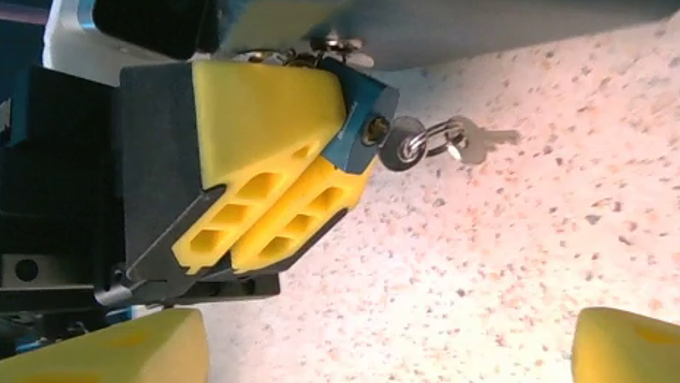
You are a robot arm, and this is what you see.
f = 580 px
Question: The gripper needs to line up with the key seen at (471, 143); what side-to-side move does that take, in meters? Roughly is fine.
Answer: Close to 0.02 meters to the right.

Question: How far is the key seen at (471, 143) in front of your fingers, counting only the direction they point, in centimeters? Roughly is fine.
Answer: 6 centimeters.

